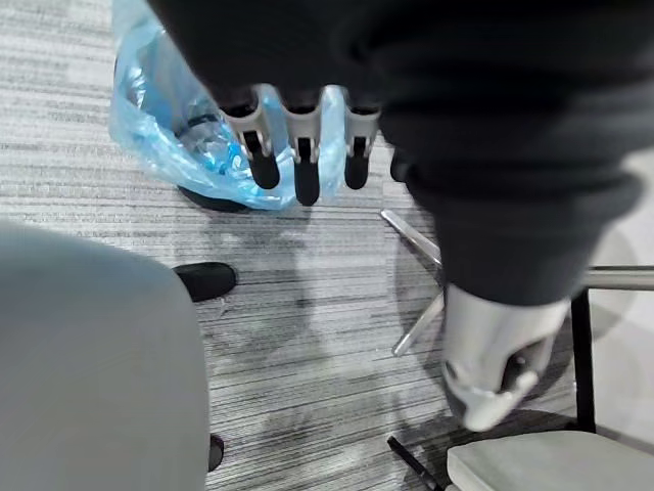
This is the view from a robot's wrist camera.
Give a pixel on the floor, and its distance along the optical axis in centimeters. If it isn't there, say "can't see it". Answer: (306, 298), 62.5cm
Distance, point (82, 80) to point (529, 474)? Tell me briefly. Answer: It comes to 96.3cm.
